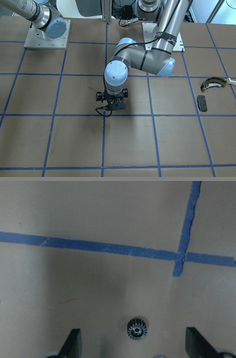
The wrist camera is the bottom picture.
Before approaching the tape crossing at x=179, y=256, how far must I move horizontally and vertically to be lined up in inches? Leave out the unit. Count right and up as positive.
(1.9, 2.7)

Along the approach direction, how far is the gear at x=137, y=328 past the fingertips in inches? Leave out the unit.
1.3

